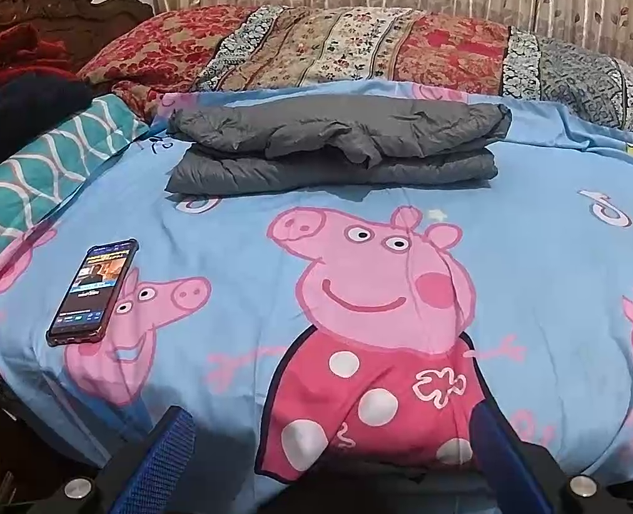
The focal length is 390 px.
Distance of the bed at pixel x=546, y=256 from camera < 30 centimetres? No.
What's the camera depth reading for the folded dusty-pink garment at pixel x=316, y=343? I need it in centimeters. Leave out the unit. Not in this picture.
